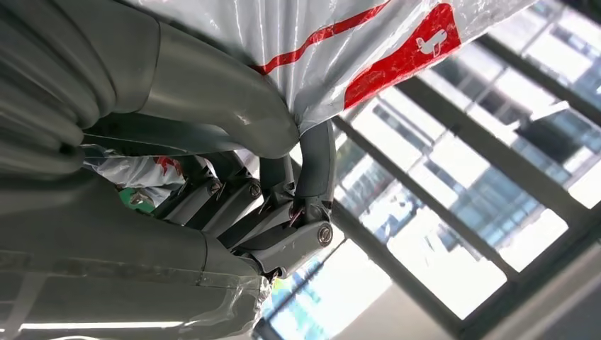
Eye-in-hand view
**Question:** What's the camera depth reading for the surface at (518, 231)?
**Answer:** 1.96 meters

